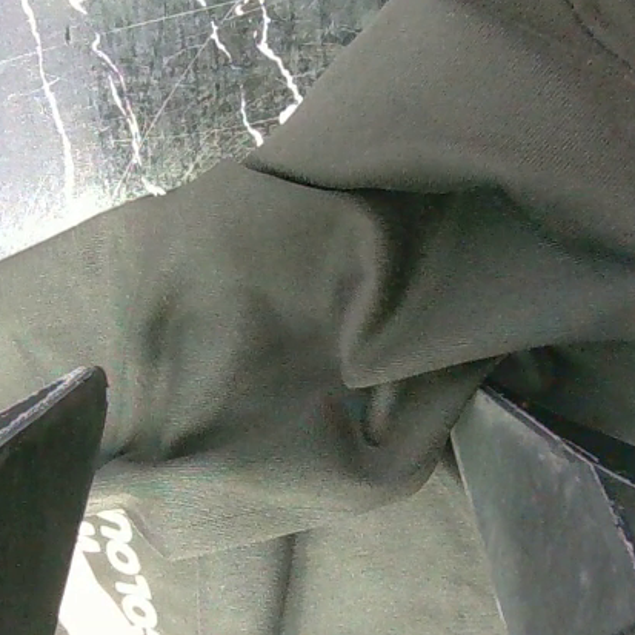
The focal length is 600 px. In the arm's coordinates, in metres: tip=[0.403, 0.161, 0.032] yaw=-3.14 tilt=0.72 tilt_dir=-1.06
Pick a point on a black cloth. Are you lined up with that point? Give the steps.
Black cloth: at (474, 209)
Spot straight below the gripper: (272, 383)
Gap right in the picture ≈ 0.045 m
Gap up in the picture ≈ 0.044 m
Picture right, in the arm's axes = (cos(yaw), sin(yaw)) = (cos(-3.14), sin(-3.14)) = (-1.000, -0.002)
Picture up, in the arm's axes = (-sin(yaw), cos(yaw)) = (0.002, -1.000)
Move = gap right × picture right + gap up × picture up = 0.045 × (-1.000, -0.002) + 0.044 × (0.002, -1.000) = (-0.045, -0.044) m
Goal = tip + move = (0.403, 0.161) + (-0.045, -0.044) = (0.358, 0.117) m
Distance to move = √((-0.045)² + (-0.044)²) = 0.063 m
Lined up (within 0.02 m)? 0.063 ≥ 0.02, so no
